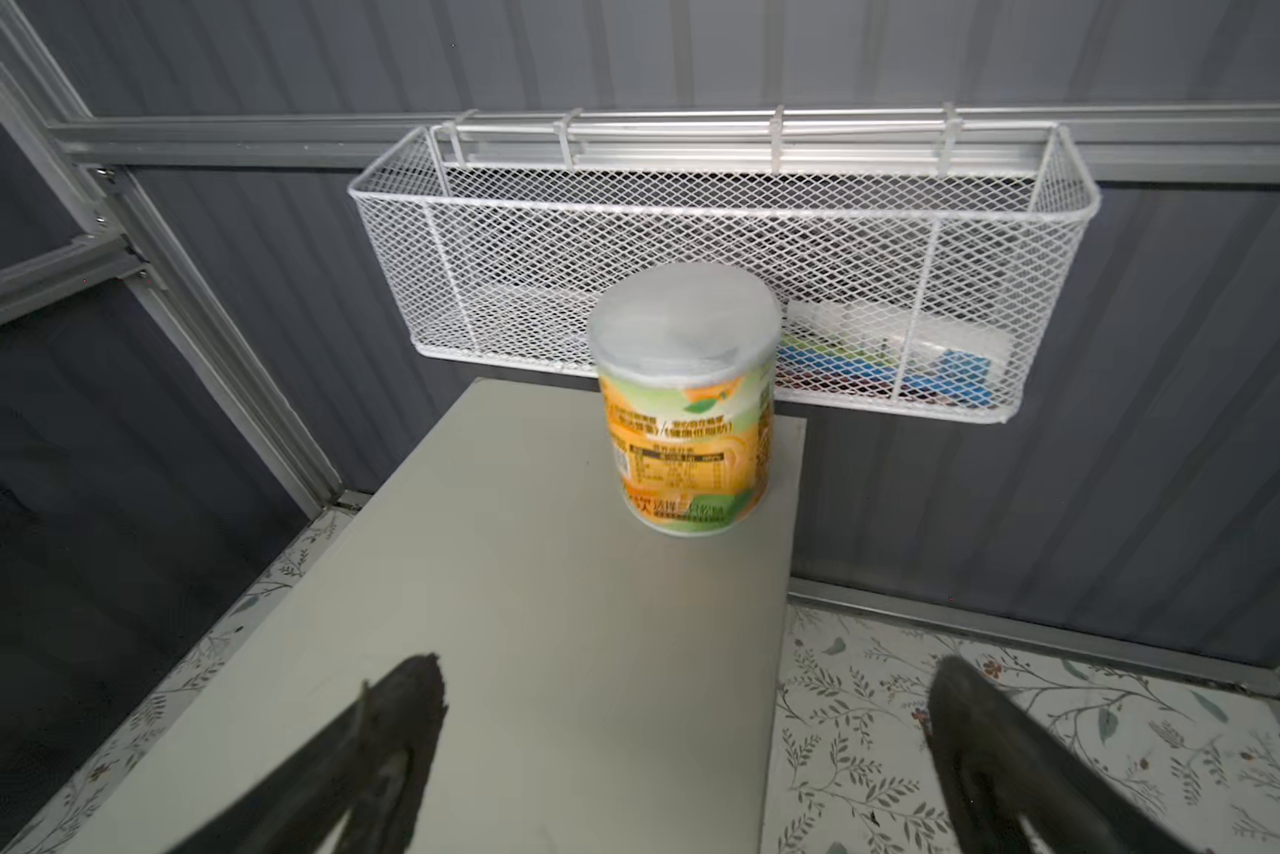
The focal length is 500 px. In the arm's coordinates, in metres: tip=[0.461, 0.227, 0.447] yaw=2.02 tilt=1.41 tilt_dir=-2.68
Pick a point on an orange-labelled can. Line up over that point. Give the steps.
Orange-labelled can: pixel (686, 408)
Where the gripper would land: (699, 836)
Offset right in the picture: about 0.002 m
Offset up in the picture: about 0.094 m
Picture right, in the arm's axes = (cos(yaw), sin(yaw)) = (cos(2.02), sin(2.02)) = (-0.434, 0.901)
Picture up, in the arm's axes = (-sin(yaw), cos(yaw)) = (-0.901, -0.434)
Move = offset right * picture right + offset up * picture up = 0.002 * (-0.434, 0.901) + 0.094 * (-0.901, -0.434) = (-0.086, -0.039) m
Goal = tip + move = (0.461, 0.227) + (-0.086, -0.039) = (0.375, 0.188) m
Distance to move = sqrt((-0.086)^2 + (-0.039)^2) = 0.094 m
Lined up before the move (within 0.02 m)? 0.094 >= 0.02, so no
